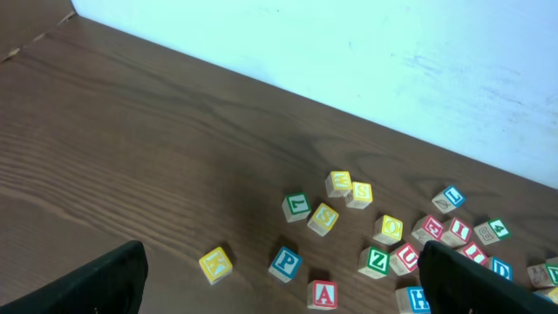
Query: in this photo, which way does the cube near (448,200) have to slide to end up at the wooden block near (323,289): right or left?
Result: left
Query: To reach the wooden block near (323,289) in this image, which way should the cube near (448,200) go vertically?
Result: down
Query: Would the robot find the cube near (448,200) too wide for its fingers, which open to 0.06 m? Write 1 for yes and 0 for no.
Result: 0
